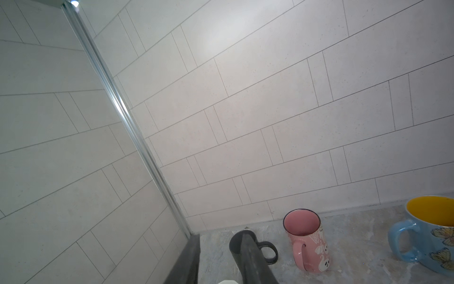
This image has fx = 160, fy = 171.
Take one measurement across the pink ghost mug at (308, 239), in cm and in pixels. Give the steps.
Real size ~ 7.9 cm
Opposite edges: (292, 245), (324, 235)
Size in pixels = sqrt((324 - 292)**2 + (245 - 235)**2) = 34 px
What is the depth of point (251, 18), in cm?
43.7
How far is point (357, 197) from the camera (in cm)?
51.3
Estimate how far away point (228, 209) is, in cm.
67.8
